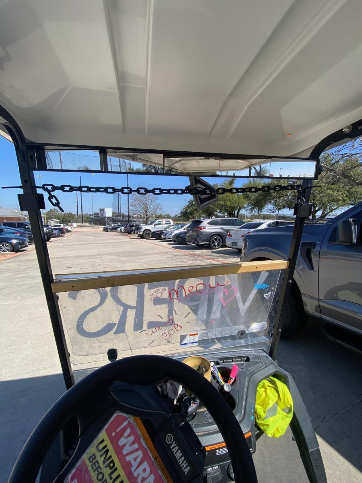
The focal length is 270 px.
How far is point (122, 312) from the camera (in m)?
1.08
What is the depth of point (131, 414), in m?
0.69
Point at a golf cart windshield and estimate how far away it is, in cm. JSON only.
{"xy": [169, 311], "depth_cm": 115.5}
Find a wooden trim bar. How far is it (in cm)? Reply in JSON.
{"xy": [161, 275], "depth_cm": 103.6}
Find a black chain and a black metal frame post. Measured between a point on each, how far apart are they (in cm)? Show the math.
Black chain: pixel (164, 191), depth ≈ 107.6 cm
Black metal frame post: pixel (292, 260), depth ≈ 124.8 cm
Difference across the image ≈ 64.4 cm
Depth difference = 124.8 − 107.6 = 17.2 cm
Distance = √(difference across the image² + depth difference²) = √(64.4² + 17.2²) = 66.7 cm
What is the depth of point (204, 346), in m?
1.25
